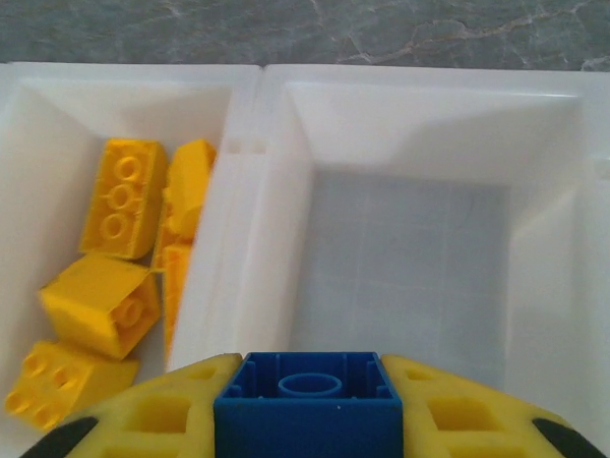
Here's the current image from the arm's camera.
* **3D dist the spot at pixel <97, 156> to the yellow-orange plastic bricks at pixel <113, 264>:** 66mm
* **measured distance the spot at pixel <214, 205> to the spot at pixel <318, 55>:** 150mm
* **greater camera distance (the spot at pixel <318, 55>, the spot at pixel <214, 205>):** The spot at pixel <318, 55>
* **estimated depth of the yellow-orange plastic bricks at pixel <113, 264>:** 196mm
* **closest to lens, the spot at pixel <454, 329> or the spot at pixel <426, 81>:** The spot at pixel <426, 81>
